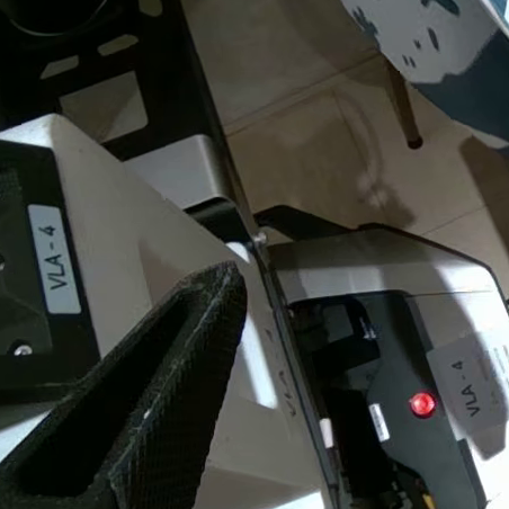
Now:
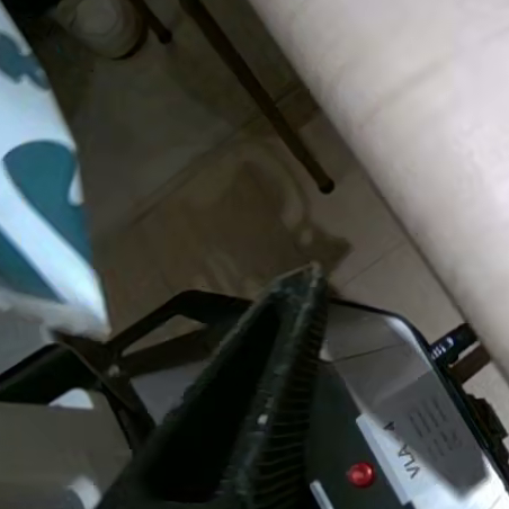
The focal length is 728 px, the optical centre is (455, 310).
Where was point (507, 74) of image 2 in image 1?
out of view
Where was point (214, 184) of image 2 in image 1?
[306, 118]
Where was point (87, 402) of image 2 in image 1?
[243, 255]
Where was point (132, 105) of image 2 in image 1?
[240, 29]
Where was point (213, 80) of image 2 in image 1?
[324, 21]
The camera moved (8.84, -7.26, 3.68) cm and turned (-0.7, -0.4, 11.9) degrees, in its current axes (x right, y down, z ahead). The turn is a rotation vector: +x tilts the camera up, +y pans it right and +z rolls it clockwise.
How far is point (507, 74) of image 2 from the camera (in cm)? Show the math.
Same point in image 1: out of view, so can't triangulate
Depth ≈ 25.0 cm
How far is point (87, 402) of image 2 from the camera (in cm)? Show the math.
Same point in image 1: (243, 255)
Lens distortion: small
Corrected for the turn = (243, 255) rotated by (0.7, 0.4, -11.9) degrees = (241, 291)
Disparity in x = 241 - 87 = 154 px
Pixels from centre = 241 - 455 = -214 px
Depth = (focal length · move right - pixels from centre · move ahead) / disparity = (728 · 8.84 - (-214) · 3.68) / 154 = (6435.52 - (-787.52)) / 154 = 7223.04 / 154 = 46.9 cm
